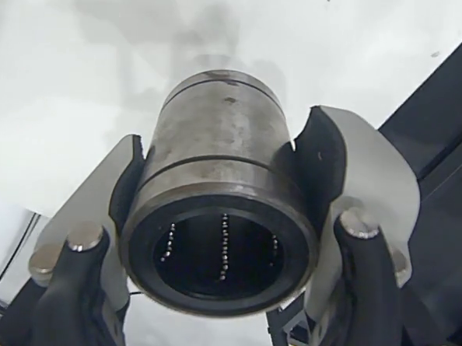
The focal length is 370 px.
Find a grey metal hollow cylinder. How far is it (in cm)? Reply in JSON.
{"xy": [214, 141], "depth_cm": 9.9}
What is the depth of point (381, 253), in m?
0.079
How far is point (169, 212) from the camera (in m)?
0.088
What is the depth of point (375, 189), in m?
0.091
